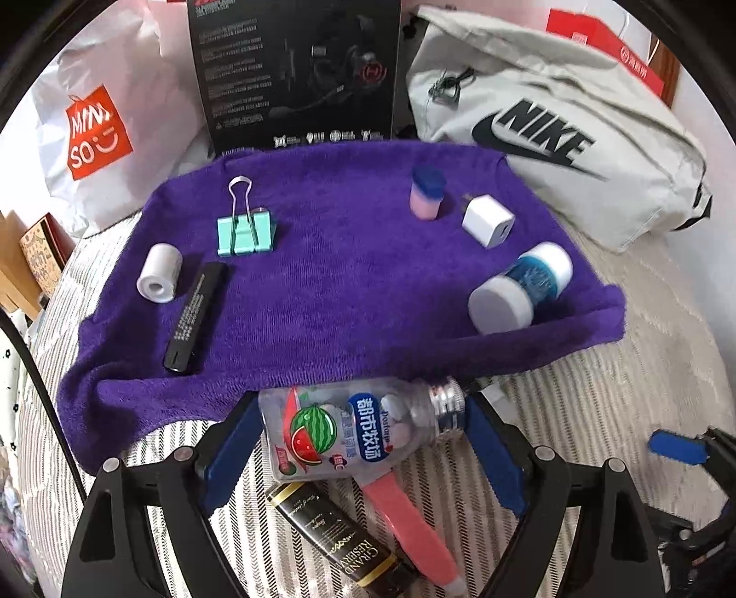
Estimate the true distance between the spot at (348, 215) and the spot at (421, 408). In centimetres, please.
15.7cm
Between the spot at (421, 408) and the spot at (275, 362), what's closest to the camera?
The spot at (421, 408)
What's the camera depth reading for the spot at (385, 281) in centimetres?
17.3cm
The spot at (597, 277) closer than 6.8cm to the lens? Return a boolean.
False
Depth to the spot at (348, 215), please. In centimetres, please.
20.6cm
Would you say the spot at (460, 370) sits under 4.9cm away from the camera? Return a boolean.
False
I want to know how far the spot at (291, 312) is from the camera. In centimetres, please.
16.1cm
